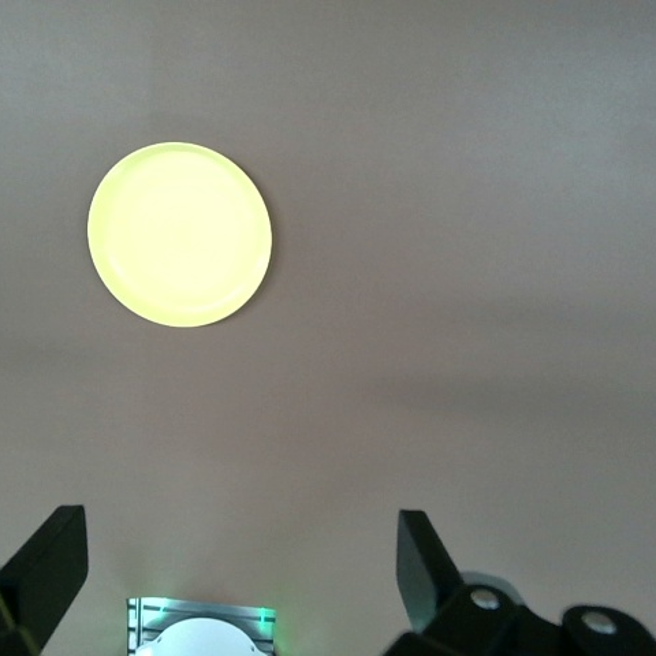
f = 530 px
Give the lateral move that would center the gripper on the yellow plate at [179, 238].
Left: 0.092 meters
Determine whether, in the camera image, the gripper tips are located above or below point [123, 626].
Above
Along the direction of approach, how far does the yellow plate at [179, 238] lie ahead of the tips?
0.400 meters
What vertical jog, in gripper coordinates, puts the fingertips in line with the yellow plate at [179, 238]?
Up: 0.109 meters
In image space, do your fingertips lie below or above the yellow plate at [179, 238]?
Below
